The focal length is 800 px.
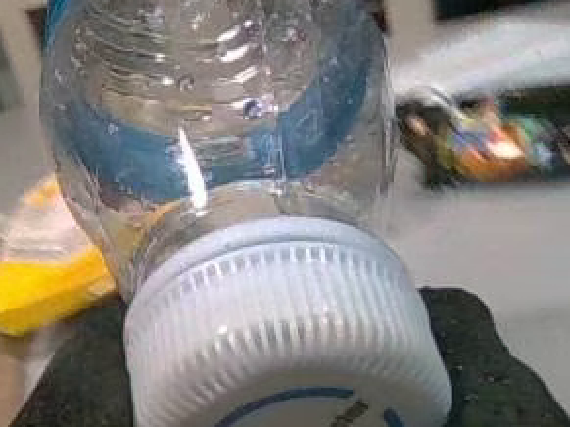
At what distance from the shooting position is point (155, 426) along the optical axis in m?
0.068

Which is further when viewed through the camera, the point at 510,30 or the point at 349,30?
the point at 510,30

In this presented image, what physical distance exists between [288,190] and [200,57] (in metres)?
0.025

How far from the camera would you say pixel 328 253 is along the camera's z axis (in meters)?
0.070

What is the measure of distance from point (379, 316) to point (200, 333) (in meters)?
0.015

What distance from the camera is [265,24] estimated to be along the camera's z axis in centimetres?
10.6

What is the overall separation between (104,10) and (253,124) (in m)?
0.029

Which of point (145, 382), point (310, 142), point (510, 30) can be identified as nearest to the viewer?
point (145, 382)

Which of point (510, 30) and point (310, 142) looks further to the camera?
point (510, 30)

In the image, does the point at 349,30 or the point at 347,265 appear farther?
the point at 349,30

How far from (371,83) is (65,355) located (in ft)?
0.189

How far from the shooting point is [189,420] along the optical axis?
0.066m

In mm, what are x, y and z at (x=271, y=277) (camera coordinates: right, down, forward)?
(-1, 5, 67)

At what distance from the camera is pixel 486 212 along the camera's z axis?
368mm

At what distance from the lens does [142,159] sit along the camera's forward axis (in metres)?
0.098

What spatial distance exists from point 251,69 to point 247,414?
50 millimetres

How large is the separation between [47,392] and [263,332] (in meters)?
0.023

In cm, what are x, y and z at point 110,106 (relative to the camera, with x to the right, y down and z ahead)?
(-2.3, -1.4, 10.3)

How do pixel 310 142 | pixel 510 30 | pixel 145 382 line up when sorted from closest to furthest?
1. pixel 145 382
2. pixel 310 142
3. pixel 510 30

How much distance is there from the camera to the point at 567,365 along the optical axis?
25.2 cm

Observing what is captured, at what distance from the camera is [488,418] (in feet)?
0.227

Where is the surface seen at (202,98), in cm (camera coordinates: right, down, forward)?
(-1.0, -1.4, 9.9)

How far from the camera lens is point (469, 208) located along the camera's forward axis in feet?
1.237
